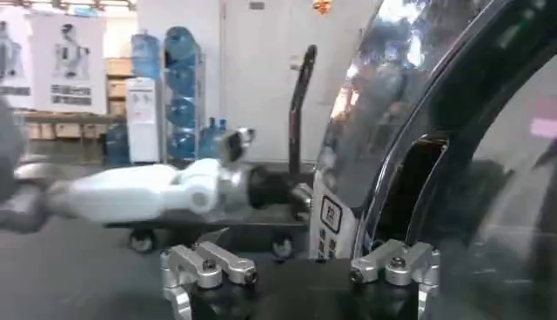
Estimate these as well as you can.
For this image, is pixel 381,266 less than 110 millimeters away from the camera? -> No
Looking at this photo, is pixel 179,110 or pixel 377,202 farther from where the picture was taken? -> Pixel 179,110
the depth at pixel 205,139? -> 2283 millimeters
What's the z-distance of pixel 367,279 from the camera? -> 130 millimeters
